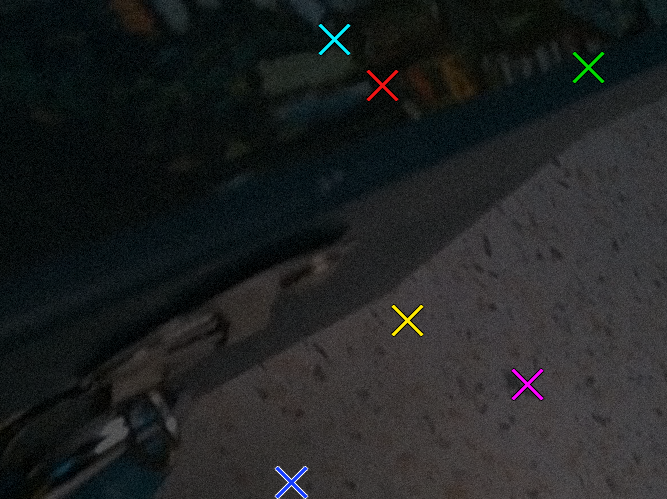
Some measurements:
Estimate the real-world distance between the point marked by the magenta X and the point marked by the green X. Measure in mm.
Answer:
90 mm
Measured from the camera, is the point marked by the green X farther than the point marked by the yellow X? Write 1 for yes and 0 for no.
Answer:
0
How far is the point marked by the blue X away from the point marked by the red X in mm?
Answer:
75 mm
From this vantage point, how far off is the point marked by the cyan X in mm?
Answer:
68 mm
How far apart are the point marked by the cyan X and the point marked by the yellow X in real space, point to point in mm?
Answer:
91 mm
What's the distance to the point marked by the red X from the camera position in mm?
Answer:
68 mm
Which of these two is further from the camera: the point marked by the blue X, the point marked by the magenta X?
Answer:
the point marked by the magenta X
